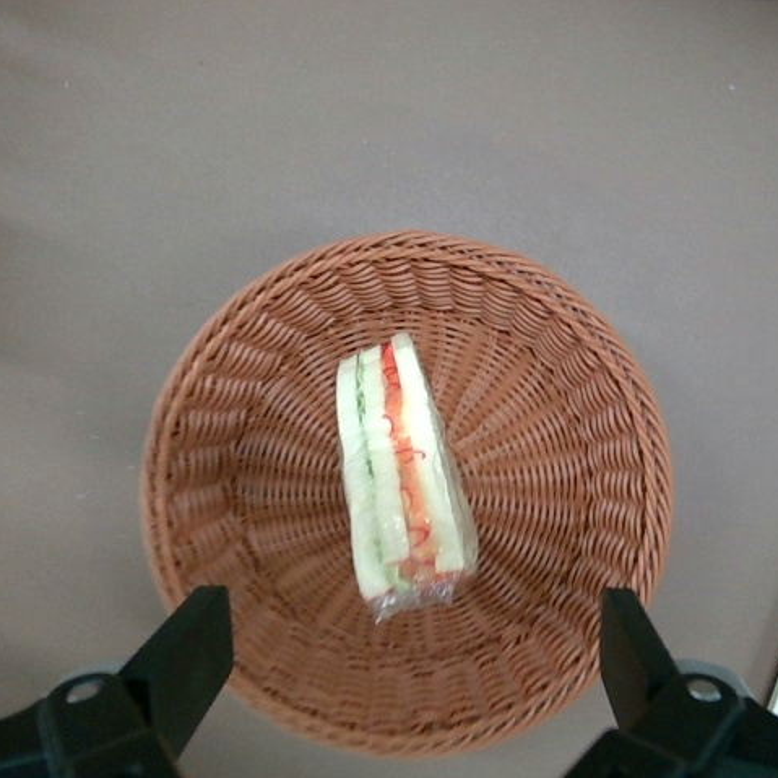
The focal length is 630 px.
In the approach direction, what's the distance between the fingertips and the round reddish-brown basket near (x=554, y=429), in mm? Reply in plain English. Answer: The axial distance from the jaws to the round reddish-brown basket near (x=554, y=429) is 227 millimeters.
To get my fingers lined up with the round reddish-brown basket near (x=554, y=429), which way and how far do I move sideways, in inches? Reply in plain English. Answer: With respect to the gripper tips, the lateral displacement of the round reddish-brown basket near (x=554, y=429) is 3 inches right.
